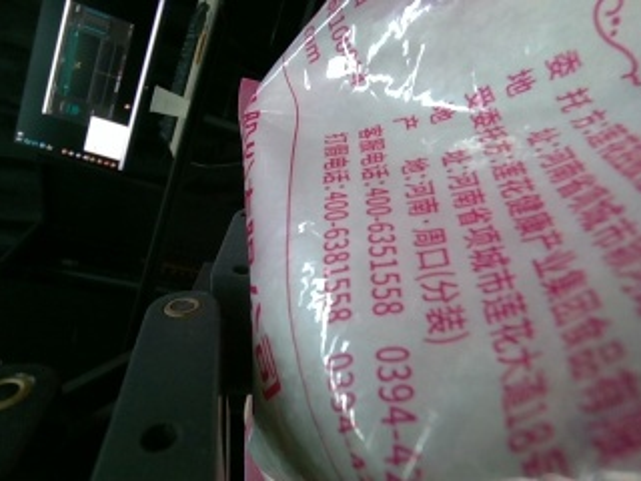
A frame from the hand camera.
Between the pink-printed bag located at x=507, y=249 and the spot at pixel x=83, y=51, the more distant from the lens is the spot at pixel x=83, y=51.
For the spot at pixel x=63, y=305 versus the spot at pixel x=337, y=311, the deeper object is the spot at pixel x=63, y=305.
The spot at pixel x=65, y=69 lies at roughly 173 cm from the camera.
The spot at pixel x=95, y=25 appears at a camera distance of 172 cm.
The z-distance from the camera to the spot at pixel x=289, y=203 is 9 cm.
